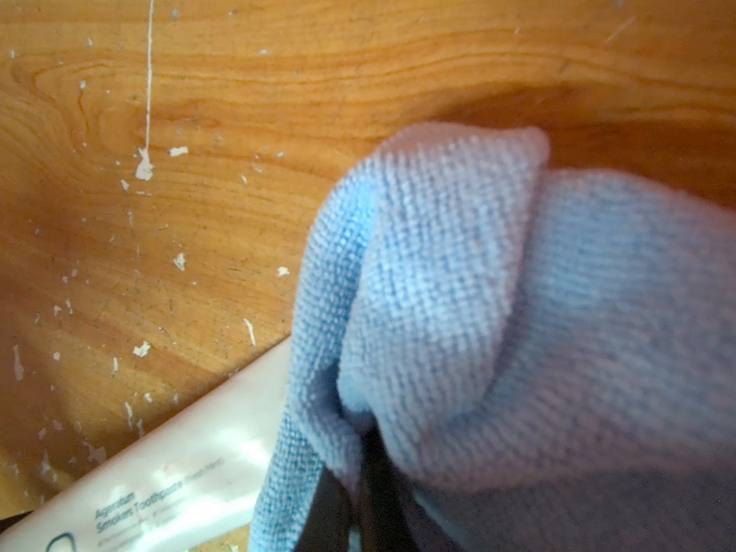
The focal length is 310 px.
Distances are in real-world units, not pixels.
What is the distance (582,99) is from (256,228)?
0.109 metres

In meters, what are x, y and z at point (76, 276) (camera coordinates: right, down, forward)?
(-0.148, 0.000, 0.150)

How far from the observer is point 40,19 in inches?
5.94

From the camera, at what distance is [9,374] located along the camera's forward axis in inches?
6.75

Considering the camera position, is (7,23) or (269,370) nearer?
(269,370)

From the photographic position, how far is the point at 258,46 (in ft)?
0.370

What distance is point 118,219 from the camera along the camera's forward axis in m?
0.139

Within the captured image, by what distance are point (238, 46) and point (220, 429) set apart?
0.138 m

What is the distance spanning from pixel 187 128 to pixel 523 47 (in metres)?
0.125

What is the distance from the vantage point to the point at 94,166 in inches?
5.61

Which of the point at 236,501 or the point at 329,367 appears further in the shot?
the point at 236,501

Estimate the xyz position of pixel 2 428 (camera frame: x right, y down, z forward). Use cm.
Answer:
(-21.7, 8.5, 17.5)

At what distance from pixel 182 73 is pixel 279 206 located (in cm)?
7.2

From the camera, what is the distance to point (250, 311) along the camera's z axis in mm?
119

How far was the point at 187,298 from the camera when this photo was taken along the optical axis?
12.8cm

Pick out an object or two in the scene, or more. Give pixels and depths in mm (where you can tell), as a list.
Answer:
- folded blue cloth (520, 311)
- tube (172, 477): 116 mm

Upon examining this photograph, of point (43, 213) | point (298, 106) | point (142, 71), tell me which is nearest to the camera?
point (298, 106)

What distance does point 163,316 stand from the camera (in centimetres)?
13.3
